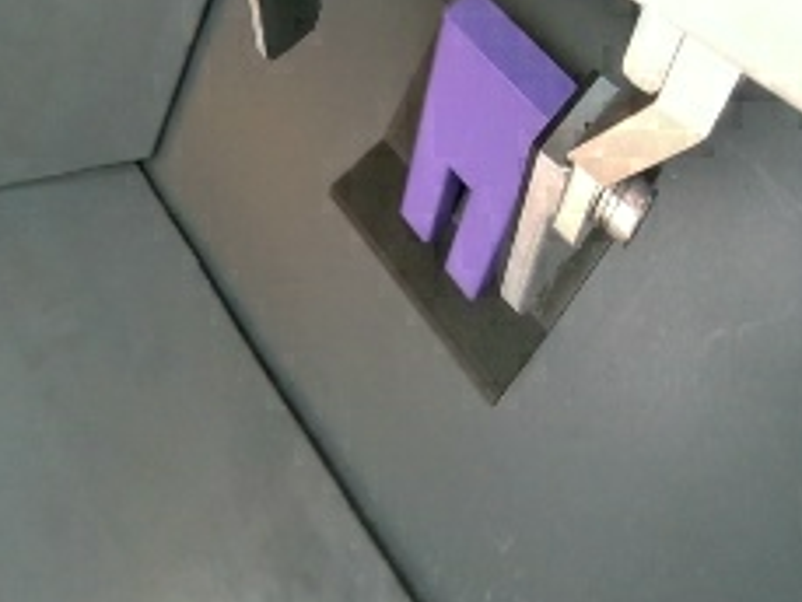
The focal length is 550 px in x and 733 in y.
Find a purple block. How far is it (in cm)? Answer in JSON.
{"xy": [495, 89], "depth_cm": 20.2}
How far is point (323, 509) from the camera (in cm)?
33.9
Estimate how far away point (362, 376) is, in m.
0.34
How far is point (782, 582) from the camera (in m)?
0.23
